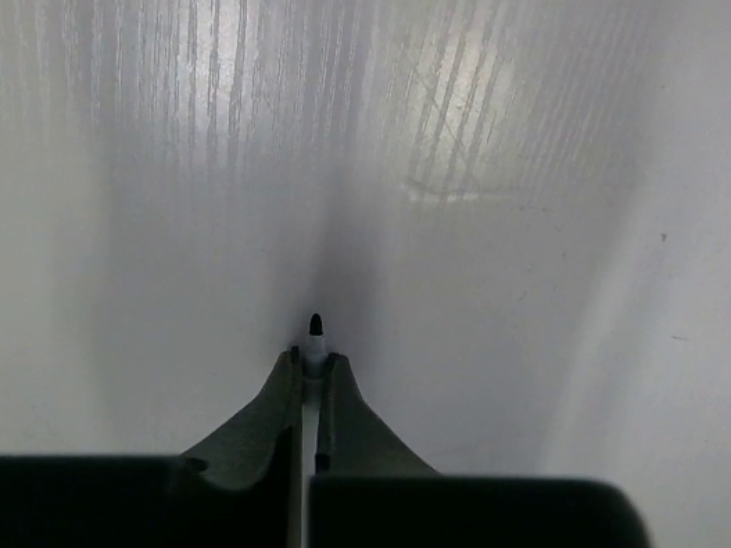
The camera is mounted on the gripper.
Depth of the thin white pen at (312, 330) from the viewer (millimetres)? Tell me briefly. Close to 145 mm.
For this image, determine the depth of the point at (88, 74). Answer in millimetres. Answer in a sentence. It's 124 mm away.
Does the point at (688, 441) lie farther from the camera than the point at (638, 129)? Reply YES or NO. YES
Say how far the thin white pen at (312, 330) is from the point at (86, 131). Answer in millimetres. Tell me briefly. Around 74 mm, point to point.
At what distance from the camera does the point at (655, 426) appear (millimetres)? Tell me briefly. Somewhere near 160 mm.
